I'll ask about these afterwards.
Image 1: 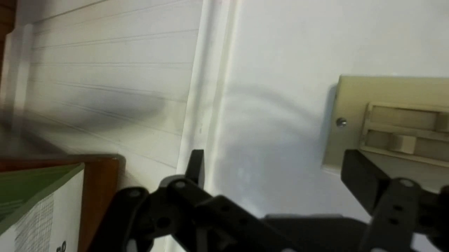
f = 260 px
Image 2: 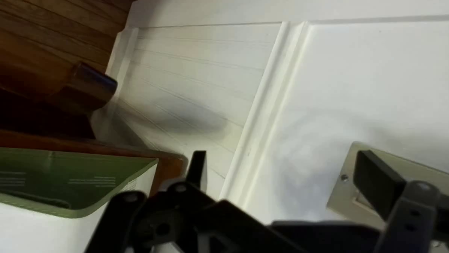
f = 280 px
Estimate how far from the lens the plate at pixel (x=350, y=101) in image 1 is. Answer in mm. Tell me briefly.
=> Looks like 180 mm.
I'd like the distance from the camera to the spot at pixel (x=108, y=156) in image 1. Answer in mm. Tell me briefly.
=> Estimated at 397 mm.
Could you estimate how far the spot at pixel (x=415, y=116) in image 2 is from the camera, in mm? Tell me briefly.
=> I'd say 256 mm.
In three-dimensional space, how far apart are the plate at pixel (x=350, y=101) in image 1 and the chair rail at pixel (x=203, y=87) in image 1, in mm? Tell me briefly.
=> It comes to 175 mm.
